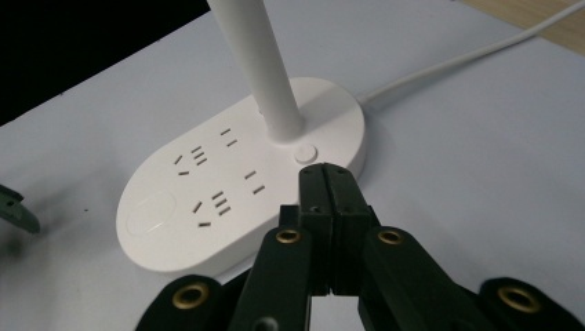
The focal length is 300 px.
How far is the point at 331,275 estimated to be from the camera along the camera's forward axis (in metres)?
0.080

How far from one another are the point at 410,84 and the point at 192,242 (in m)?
0.199

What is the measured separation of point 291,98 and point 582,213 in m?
0.172

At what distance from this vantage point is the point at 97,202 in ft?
0.830

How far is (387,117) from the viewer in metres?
0.228

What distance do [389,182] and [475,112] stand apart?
0.083 meters

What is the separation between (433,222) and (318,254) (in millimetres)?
129

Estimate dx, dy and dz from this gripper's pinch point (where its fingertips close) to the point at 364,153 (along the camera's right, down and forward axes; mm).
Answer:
(39, -14, 86)

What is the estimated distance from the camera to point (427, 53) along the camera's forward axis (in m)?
0.253

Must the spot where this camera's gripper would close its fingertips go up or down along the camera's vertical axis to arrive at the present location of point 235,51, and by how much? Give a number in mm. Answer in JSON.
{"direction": "up", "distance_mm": 61}

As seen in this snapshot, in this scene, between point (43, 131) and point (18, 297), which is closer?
point (18, 297)

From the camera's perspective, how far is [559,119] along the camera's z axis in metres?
0.194

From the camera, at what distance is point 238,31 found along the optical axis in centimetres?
13.1

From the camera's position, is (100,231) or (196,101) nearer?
(100,231)

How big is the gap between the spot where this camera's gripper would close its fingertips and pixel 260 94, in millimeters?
74

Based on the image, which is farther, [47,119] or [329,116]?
[47,119]

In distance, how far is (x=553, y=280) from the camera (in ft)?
0.493

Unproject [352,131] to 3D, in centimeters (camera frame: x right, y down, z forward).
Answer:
(3.8, -2.1, 19.1)

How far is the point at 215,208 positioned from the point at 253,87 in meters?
0.077

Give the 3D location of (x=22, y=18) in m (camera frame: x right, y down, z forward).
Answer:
(-0.305, -0.166, 0.338)

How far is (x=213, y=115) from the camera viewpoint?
0.275m

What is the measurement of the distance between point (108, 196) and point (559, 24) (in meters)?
0.392

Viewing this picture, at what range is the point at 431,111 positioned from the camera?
22.2 centimetres

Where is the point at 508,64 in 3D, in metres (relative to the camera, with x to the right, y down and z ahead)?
(0.165, -0.077, 0.227)

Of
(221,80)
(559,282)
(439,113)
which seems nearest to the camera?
(559,282)

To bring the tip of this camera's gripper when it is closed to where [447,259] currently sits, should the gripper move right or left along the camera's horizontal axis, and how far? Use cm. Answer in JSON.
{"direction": "right", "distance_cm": 7.8}

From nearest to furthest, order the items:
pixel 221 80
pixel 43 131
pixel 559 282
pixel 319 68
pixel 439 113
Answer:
pixel 559 282
pixel 439 113
pixel 319 68
pixel 221 80
pixel 43 131
